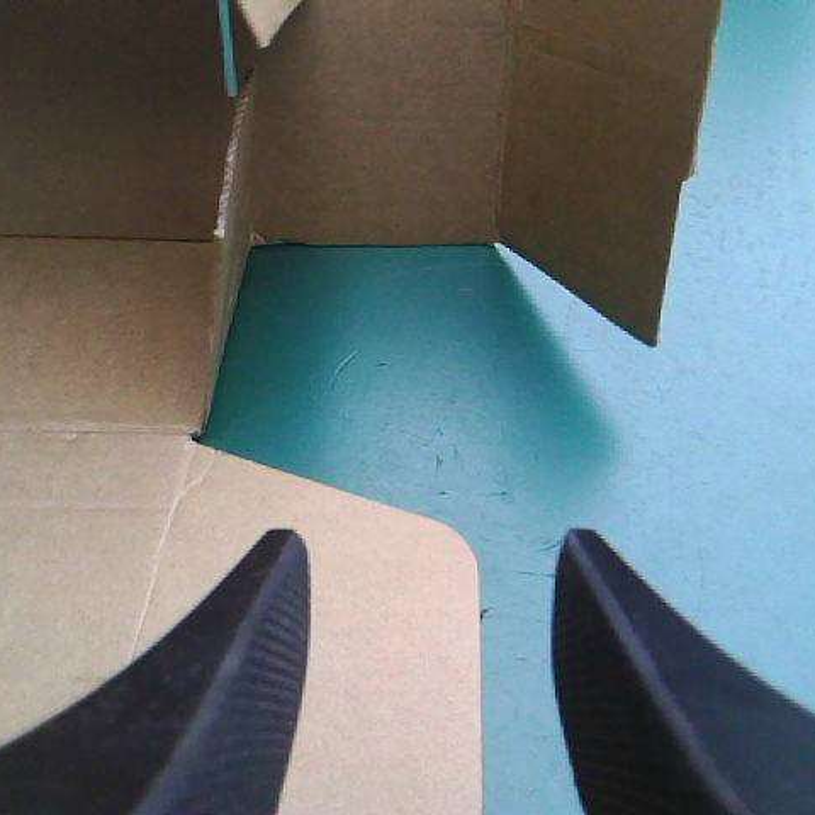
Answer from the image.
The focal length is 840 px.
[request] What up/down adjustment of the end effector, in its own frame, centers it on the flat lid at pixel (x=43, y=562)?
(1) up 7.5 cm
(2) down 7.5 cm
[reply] (2)
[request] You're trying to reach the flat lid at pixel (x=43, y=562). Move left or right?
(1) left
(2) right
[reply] (1)
